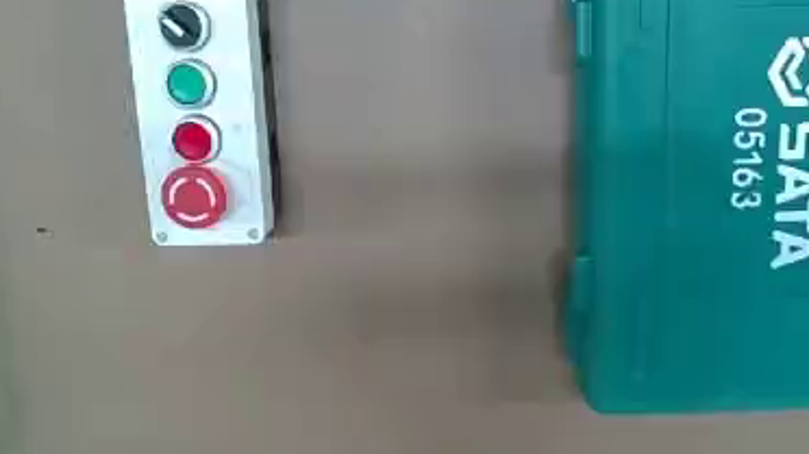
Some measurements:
pos of the red emergency stop button relative to cam, x forward, y left, z up, in centimeters
Answer: 50.5, 14.9, 2.3
